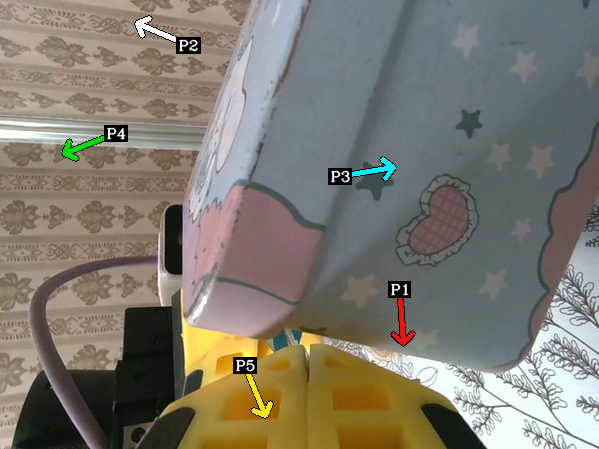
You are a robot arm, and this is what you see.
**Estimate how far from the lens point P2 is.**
52.6 cm

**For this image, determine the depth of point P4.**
75.1 cm

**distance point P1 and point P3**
3.6 cm

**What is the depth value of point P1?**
7.2 cm

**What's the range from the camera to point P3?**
5.8 cm

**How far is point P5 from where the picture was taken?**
7.1 cm

